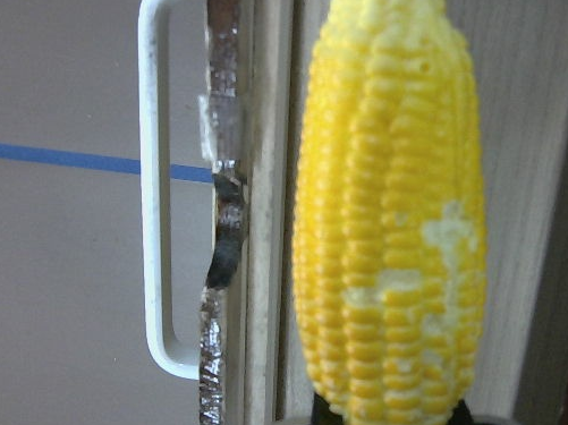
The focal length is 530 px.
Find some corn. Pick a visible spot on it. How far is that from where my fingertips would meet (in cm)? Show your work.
Where the fingertips would meet: pixel (381, 394), depth ≈ 16.0 cm
Corn: pixel (389, 249), depth ≈ 11.3 cm
Forward = object depth - fingertip depth = 11.3 - 16.0 = -4.7 cm
Right of the fingertips ≈ -0.2 cm
Down from the fingertips ≈ -4.8 cm
Straight-line distance = sqrt(forward^2 + right^2 + down^2) = sqrt((-4.7)^2 + (-0.2)^2 + (-4.8)^2) = 6.7 cm
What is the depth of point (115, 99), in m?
0.35
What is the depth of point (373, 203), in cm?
11.2
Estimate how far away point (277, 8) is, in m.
0.17
